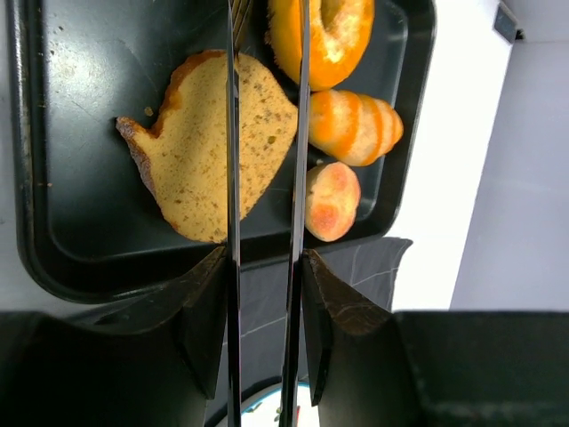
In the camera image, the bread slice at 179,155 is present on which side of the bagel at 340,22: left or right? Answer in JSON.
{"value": "left"}
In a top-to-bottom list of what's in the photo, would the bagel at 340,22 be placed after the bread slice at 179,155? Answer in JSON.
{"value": "no"}
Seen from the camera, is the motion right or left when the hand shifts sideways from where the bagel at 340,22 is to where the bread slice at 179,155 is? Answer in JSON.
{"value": "left"}
